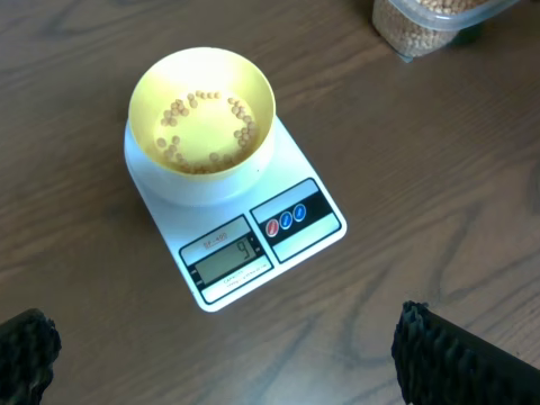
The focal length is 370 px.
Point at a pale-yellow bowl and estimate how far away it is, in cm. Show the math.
Location: (207, 69)
Edges: (154, 64), (248, 158)
Apparent size = sqrt((248 - 154)**2 + (158 - 64)**2) = 133 px
Real size ~ 11.3 cm
Depth = focal length * real size / apparent size = 370 * 11.3 / 133 = 31.4 cm
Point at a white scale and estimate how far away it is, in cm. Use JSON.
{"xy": [240, 240], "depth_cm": 32.7}
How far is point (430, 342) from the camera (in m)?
0.086
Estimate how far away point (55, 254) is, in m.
0.348
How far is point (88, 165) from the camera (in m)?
0.376
